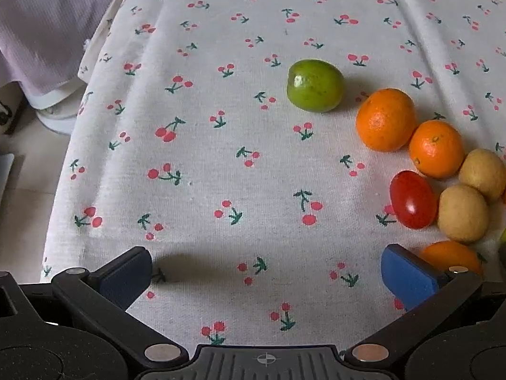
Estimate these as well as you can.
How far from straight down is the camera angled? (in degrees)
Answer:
28
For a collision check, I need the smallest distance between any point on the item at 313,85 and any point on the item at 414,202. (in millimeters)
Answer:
50
